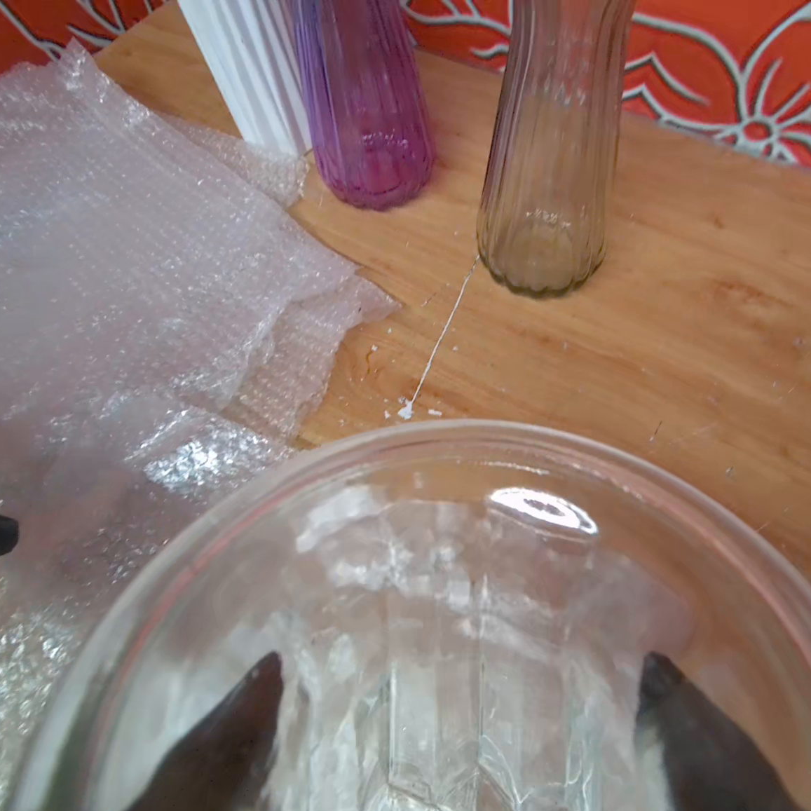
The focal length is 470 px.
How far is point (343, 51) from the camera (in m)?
0.345
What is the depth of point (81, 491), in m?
0.317
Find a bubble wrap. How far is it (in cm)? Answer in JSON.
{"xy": [65, 290], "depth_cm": 39.1}
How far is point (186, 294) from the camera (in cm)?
38.9
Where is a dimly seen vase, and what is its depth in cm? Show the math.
Position in the image: (359, 68)
Endpoints: (307, 110), (420, 89)
Size in the image = √((420 − 307)² + (110 − 89)²) = 115 px
Actual size ≈ 9.3 cm
Distance = focal length × actual size ÷ size in the image = 470 × 9.3 ÷ 115 = 38.0 cm
